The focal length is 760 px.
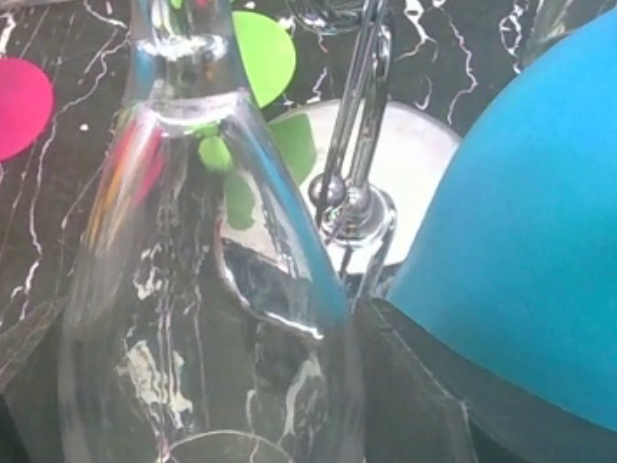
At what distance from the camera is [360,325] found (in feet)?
0.416

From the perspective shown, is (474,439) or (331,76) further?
(331,76)

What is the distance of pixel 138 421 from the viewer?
0.119m

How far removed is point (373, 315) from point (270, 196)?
2.6 centimetres

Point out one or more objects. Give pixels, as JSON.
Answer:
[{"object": "smooth clear wine glass", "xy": [212, 315]}]

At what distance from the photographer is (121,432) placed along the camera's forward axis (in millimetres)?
120

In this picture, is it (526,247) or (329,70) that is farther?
(329,70)

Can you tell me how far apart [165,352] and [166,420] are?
1.1 centimetres

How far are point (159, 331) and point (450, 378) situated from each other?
0.153 ft

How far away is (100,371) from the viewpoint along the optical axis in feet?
0.396

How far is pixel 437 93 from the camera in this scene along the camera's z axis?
1.405 feet

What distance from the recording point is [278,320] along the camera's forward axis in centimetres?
12.1

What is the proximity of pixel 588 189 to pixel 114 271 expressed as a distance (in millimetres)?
77

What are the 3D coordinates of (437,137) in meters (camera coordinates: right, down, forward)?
(0.064, -0.048, 0.394)

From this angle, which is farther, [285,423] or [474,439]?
[285,423]

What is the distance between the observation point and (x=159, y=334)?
120mm

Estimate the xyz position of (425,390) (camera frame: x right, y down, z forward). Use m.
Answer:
(0.014, 0.020, 0.097)

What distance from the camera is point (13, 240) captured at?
0.406 metres
